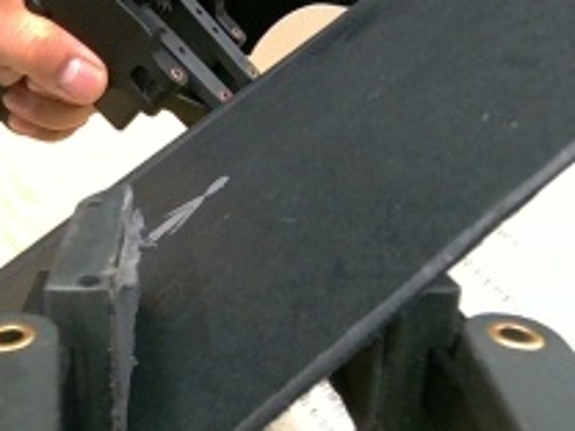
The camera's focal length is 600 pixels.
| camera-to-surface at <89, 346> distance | 68 mm |
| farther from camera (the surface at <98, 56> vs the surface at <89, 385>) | the surface at <98, 56> |
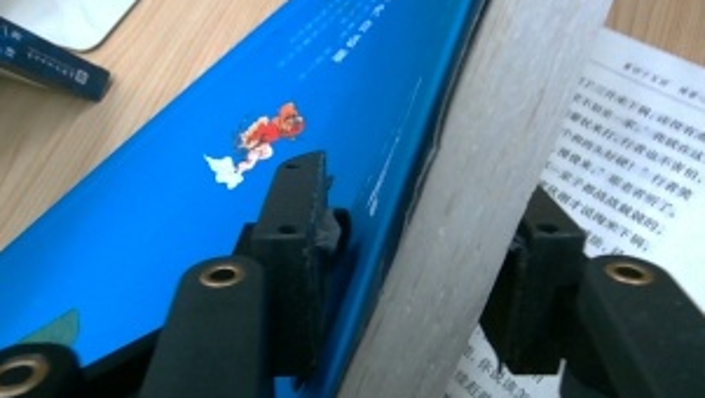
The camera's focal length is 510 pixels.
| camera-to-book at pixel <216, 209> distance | 168 mm |
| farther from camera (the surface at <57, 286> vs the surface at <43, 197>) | the surface at <43, 197> |
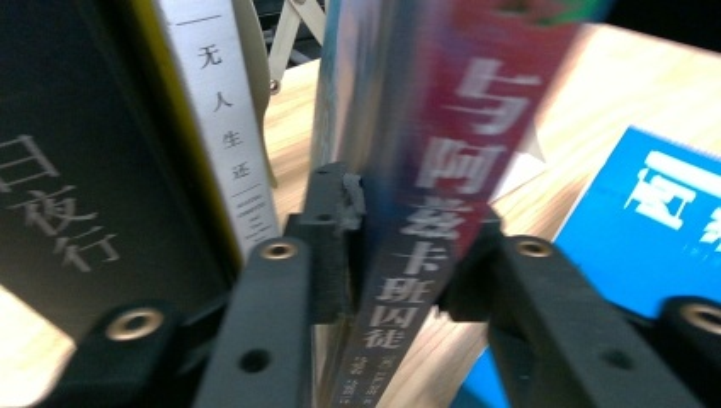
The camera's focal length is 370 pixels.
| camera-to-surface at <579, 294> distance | 62 mm |
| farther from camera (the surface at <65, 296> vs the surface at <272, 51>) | the surface at <272, 51> |
